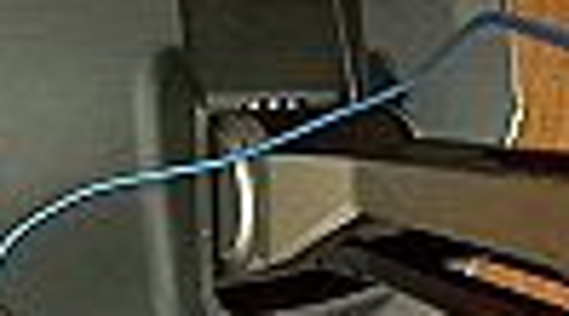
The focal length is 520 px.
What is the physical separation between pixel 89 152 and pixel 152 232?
80mm

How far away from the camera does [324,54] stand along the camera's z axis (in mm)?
541

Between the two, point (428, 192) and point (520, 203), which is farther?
point (428, 192)

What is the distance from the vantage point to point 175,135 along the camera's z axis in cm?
40.9

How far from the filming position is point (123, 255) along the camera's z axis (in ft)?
1.340

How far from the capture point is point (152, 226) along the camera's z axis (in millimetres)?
416

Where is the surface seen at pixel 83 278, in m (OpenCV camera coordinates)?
(-0.149, 0.089, 0.397)

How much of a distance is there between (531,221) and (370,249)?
0.397 feet

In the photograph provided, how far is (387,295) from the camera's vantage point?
519mm

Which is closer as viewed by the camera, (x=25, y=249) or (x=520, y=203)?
(x=520, y=203)

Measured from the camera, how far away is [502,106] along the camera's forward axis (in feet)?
2.059

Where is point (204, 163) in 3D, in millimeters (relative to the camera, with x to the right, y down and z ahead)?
(-57, 4, 372)

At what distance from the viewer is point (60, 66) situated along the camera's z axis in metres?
0.401

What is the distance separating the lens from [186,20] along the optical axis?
1.546ft

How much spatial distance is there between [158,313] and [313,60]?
28.4 centimetres

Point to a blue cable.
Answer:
(106, 186)

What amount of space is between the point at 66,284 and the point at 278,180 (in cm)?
18.1

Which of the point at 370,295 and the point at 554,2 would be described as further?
the point at 554,2
